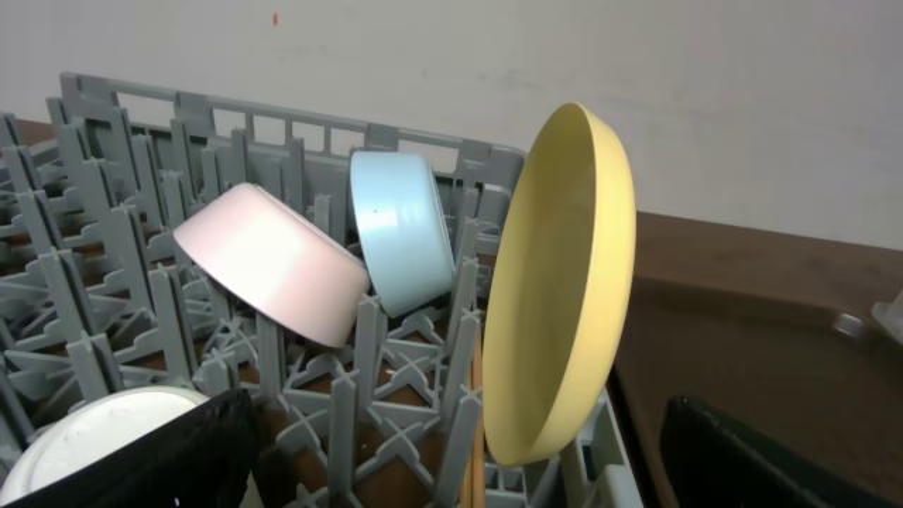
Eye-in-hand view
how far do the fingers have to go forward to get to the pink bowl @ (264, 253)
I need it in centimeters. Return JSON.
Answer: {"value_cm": 13.9}
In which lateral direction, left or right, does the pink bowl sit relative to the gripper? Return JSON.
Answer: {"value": "left"}
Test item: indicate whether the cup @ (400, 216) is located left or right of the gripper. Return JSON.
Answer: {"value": "left"}
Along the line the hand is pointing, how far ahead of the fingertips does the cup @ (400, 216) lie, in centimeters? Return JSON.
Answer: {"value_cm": 18.4}
